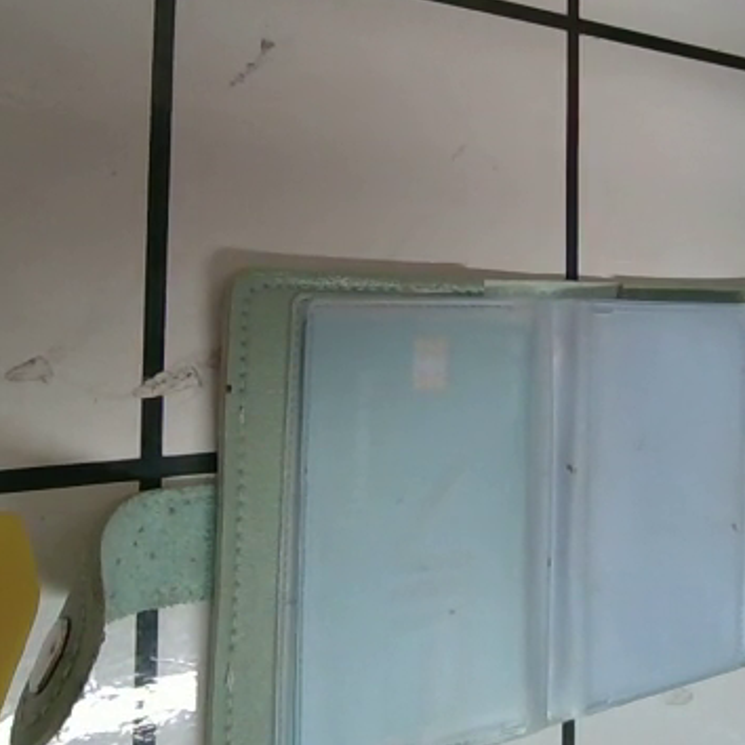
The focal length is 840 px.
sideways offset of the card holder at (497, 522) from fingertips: 13 mm right
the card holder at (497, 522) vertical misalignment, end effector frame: 65 mm down
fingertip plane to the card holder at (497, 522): 71 mm
